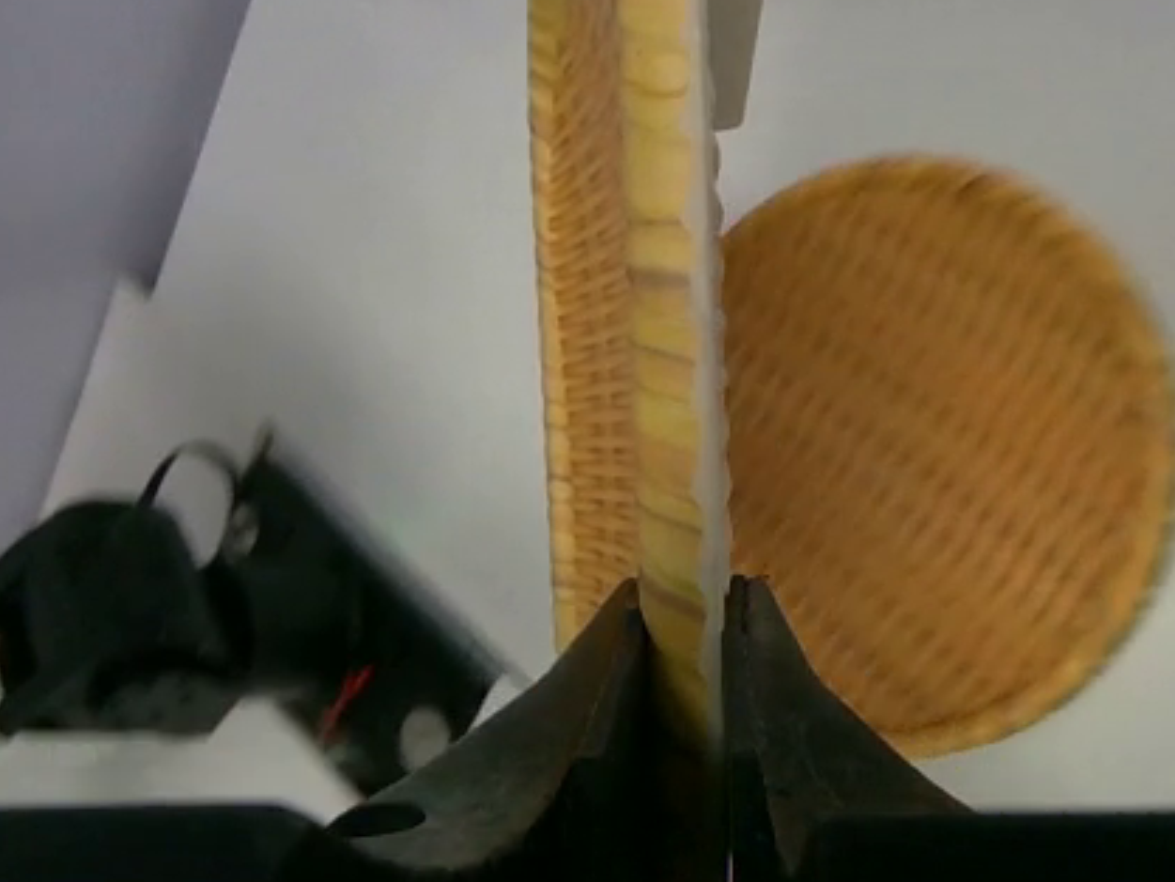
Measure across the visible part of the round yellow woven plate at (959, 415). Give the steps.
True size ≈ 16.6 cm
Edges: (947, 163), (962, 749)
Size in pixels = √((962 - 947)² + (749 - 163)²) = 586 px
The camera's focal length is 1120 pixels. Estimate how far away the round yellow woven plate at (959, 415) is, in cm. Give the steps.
Depth = focal length × true size / size in pixels = 1120 × 16.6 / 586 = 31.7 cm
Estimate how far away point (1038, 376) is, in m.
0.313
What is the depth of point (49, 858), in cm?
3.3
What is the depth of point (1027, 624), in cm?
30.8
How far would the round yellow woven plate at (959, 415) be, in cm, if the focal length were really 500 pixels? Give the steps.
Depth = focal length × true size / size in pixels = 500 × 16.6 / 586 = 14.2 cm
